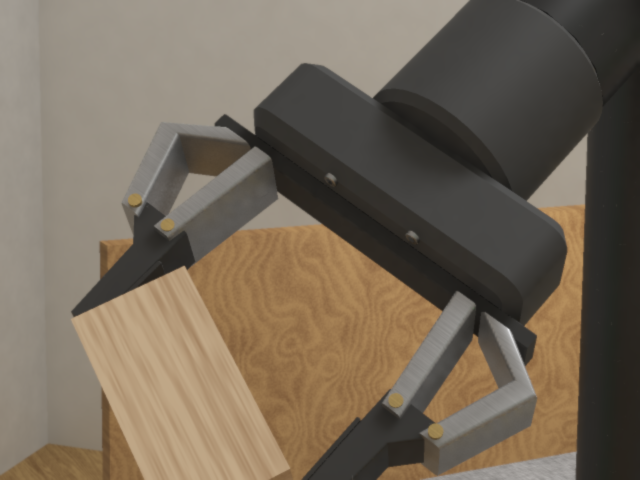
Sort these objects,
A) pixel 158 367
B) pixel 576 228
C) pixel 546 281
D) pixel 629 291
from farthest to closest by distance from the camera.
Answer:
pixel 576 228, pixel 629 291, pixel 546 281, pixel 158 367

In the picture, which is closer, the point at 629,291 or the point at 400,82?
the point at 400,82

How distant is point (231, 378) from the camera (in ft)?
1.240

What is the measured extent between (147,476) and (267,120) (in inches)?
5.08

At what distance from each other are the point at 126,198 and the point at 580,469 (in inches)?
13.84

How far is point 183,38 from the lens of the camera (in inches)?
137.27

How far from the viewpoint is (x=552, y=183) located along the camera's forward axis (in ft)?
10.698

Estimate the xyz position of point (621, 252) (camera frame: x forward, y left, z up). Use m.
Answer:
(0.633, -0.147, -0.006)

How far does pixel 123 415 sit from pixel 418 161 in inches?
4.89

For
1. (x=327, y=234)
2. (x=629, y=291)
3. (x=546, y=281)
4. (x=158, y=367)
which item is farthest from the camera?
(x=327, y=234)

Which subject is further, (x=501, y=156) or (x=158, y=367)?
(x=501, y=156)

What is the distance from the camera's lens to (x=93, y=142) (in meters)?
3.626

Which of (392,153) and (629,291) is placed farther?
(629,291)

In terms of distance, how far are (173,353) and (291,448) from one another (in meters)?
0.734

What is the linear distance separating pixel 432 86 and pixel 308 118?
0.042 meters

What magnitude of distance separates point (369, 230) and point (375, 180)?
0.017 meters

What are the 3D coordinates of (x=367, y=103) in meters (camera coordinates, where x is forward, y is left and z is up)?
(0.430, -0.016, 0.045)

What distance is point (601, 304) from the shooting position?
0.647 meters

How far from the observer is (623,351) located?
2.115 feet

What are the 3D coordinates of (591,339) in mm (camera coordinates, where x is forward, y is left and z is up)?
(656, -137, -50)

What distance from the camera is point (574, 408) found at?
1236 millimetres

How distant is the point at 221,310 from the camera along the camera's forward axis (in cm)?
104.7

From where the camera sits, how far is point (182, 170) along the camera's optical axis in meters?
0.451
